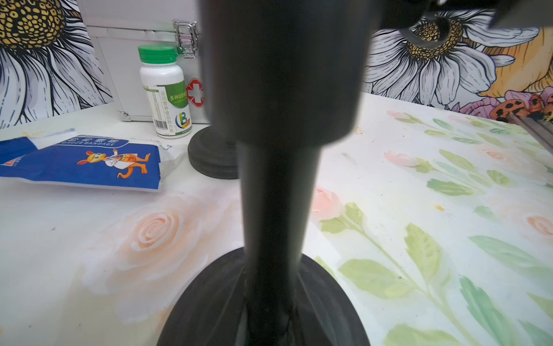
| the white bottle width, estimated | 2.0 inches |
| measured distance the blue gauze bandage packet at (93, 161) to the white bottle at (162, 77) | 4.8 inches |
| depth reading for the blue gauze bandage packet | 7.1 inches |
